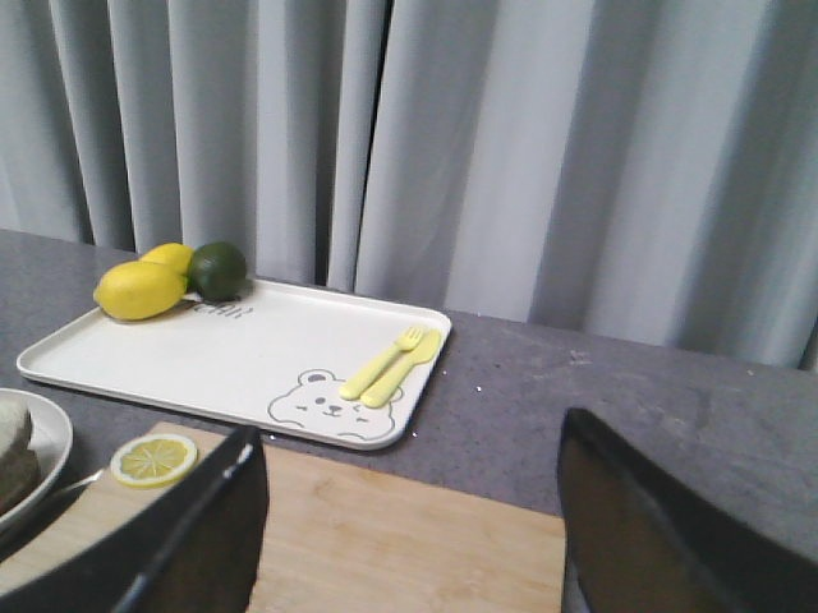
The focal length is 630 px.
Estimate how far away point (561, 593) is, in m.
0.392
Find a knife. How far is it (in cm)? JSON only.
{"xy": [381, 390], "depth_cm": 59.2}
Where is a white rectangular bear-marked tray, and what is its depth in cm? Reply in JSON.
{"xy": [265, 358], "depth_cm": 64.0}
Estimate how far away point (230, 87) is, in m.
0.783
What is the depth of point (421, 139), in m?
0.722
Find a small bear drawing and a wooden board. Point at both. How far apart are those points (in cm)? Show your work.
Small bear drawing: pixel (313, 408), depth ≈ 56.7 cm
Wooden board: pixel (359, 539), depth ≈ 41.5 cm
Offset across the image ≈ 7.8 cm
Depth offset = 56.7 − 41.5 = 15.2 cm
Total distance = √(offset across the image² + depth offset²) = √(7.8² + 15.2²) = 17.1 cm
